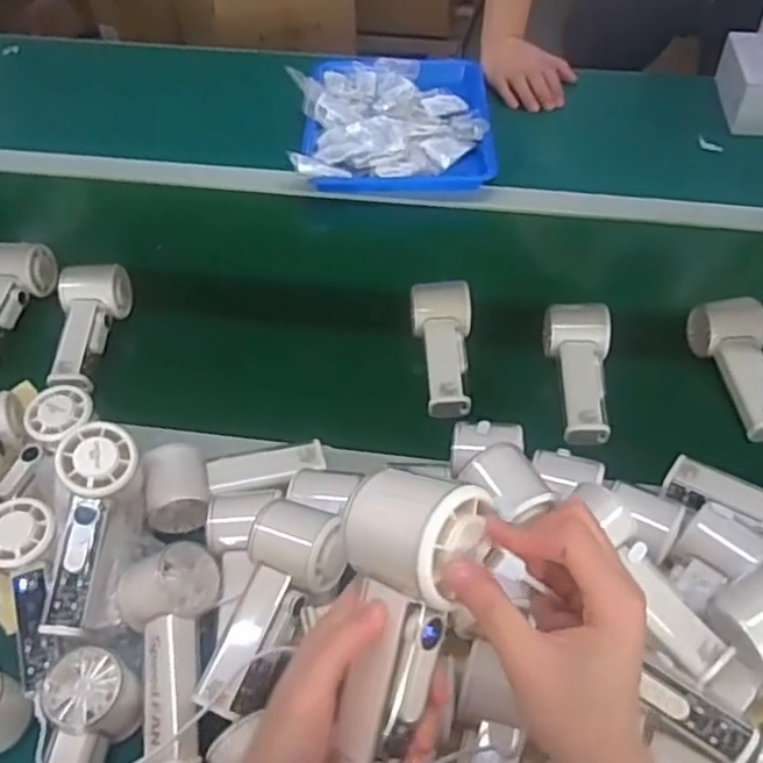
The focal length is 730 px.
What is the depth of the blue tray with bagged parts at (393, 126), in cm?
103.5
